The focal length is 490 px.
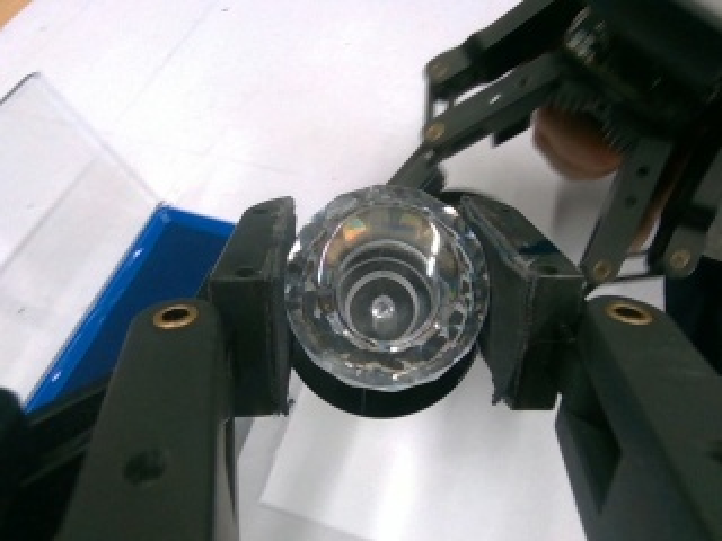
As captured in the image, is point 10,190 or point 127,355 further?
point 10,190

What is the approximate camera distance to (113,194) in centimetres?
28.8

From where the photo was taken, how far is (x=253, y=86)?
34.0 centimetres

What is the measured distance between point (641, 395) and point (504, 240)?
0.040m

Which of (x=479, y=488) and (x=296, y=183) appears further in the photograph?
(x=296, y=183)

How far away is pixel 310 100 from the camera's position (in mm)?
332

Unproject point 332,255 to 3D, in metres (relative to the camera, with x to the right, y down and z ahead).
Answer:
(-0.005, -0.003, 0.094)

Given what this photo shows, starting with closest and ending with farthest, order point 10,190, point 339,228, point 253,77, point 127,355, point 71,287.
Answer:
1. point 127,355
2. point 339,228
3. point 71,287
4. point 10,190
5. point 253,77

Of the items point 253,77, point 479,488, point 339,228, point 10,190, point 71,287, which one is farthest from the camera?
point 253,77

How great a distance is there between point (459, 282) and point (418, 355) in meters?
0.016

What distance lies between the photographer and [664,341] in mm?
72

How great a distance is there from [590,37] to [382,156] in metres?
0.160

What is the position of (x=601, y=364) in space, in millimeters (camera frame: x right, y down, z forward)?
(35, 14, 72)

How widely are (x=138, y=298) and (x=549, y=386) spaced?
0.203 m

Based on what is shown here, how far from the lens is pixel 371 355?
0.092 meters

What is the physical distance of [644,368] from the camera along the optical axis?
2.59 inches

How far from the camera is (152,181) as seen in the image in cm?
29.4

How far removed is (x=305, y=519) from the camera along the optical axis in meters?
0.196

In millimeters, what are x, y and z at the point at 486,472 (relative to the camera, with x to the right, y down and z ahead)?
(52, 85, 205)

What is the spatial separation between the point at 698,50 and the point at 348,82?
24.3 cm

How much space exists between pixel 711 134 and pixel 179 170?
0.266m

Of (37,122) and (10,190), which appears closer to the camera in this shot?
(37,122)

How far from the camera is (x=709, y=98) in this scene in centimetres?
14.7
